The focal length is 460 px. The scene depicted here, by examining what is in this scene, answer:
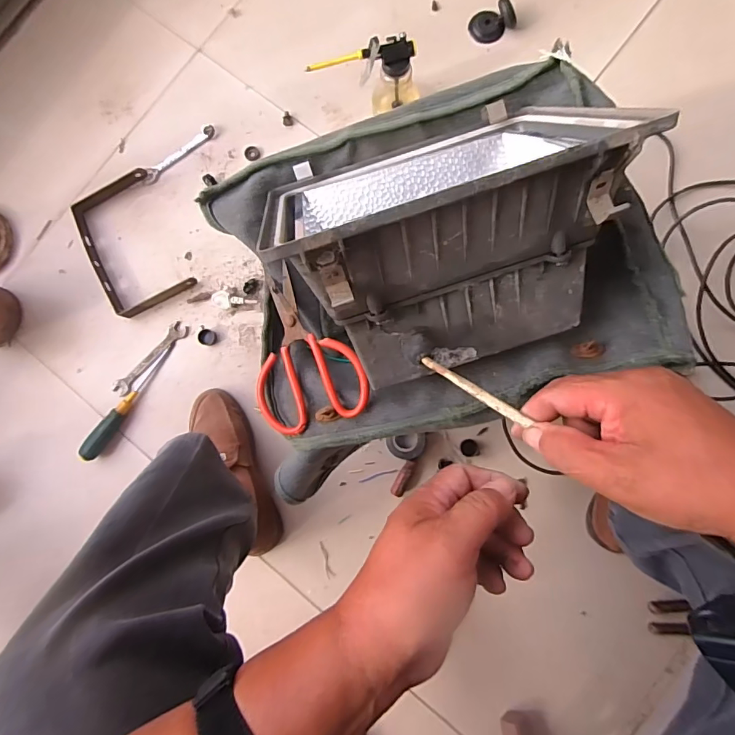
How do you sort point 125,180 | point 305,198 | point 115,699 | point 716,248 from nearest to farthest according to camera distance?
1. point 115,699
2. point 305,198
3. point 716,248
4. point 125,180

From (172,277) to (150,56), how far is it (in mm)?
394

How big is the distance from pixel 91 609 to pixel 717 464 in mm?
387

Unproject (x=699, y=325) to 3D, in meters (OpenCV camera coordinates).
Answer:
(0.499, -0.065, 0.695)

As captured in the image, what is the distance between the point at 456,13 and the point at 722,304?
64.2 cm

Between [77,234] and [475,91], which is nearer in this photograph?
[475,91]

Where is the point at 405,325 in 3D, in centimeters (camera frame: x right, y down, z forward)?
(2.9, -3.4, 35.9)

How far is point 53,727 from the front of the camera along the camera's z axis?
0.824 feet

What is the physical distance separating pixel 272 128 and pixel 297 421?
567 millimetres

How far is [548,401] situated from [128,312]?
701 millimetres

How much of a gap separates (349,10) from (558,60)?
54.6cm

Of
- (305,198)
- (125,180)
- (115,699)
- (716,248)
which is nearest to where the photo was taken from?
(115,699)

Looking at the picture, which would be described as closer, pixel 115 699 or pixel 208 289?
pixel 115 699

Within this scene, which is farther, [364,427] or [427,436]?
[427,436]

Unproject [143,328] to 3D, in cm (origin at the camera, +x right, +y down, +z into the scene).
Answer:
(-37.5, -6.7, 75.1)

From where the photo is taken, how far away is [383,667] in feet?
0.781

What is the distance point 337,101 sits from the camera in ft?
2.523

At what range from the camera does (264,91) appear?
0.760 m

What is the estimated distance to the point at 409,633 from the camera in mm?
239

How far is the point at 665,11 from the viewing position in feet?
2.481

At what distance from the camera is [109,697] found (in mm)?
267

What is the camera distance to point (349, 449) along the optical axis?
1.775 ft

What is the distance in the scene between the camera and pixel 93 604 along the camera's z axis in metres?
0.320
